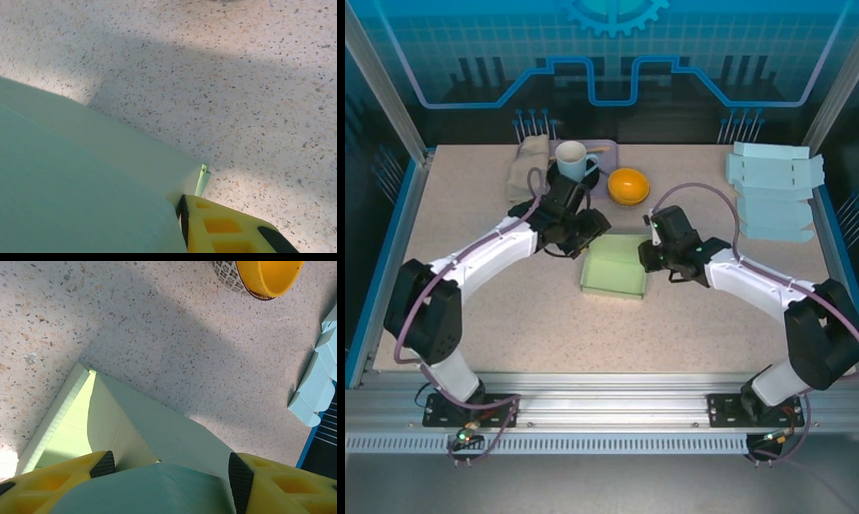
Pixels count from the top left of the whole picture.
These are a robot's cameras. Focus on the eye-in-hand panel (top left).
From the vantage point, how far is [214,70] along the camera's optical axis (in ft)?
0.686

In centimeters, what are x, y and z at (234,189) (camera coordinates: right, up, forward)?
(5.8, -5.4, 18.2)

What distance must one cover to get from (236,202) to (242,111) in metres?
0.083

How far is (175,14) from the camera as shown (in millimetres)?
232

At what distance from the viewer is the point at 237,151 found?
188 millimetres

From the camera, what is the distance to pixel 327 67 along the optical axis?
0.187 m

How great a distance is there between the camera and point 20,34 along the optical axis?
27.6 cm

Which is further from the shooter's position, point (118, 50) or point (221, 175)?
point (118, 50)

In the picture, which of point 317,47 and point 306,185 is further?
point 317,47

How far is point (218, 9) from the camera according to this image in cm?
22.2

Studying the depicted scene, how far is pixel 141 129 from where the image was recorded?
21.2 centimetres

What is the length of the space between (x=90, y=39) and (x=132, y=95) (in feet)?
0.315

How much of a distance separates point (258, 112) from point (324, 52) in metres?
0.083

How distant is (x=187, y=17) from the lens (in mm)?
228

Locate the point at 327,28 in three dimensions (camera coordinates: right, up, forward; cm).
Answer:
(15.1, 9.5, 19.4)

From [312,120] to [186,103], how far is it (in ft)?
0.376

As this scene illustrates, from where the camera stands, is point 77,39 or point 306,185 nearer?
point 306,185
